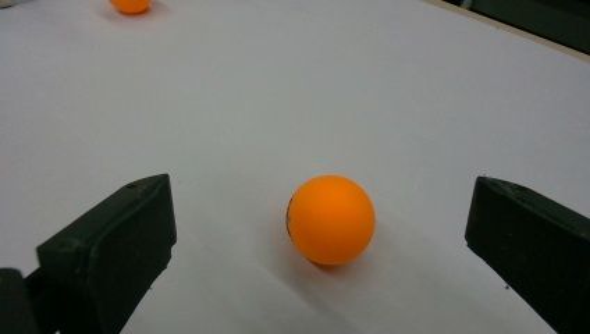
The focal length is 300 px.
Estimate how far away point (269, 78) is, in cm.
23.5
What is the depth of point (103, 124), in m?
0.188
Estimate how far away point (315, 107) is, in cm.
21.9
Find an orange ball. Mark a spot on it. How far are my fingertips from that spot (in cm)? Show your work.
Where the fingertips would meet: at (318, 184), depth ≈ 11.2 cm
Orange ball: at (330, 212), depth ≈ 12.4 cm
Ahead = object depth − fingertip depth = 12.4 − 11.2 = 1.2 cm
Right of the fingertips ≈ 0.6 cm
Down from the fingertips ≈ 1.2 cm
Straight-line distance = √(ahead² + right² + down²) = √(1.2² + 0.6² + 1.2²) = 1.8 cm
